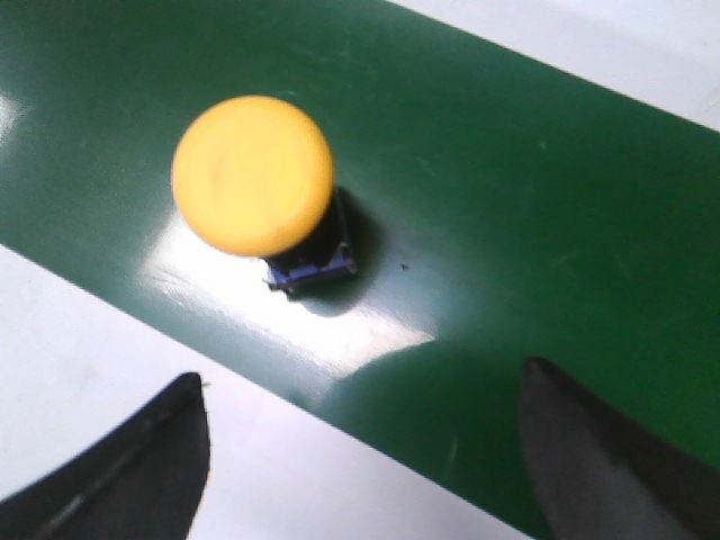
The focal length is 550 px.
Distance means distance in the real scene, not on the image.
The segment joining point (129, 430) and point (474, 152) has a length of 14.9 centimetres.
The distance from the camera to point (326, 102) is 20.6 centimetres.
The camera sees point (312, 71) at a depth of 20.9 centimetres.
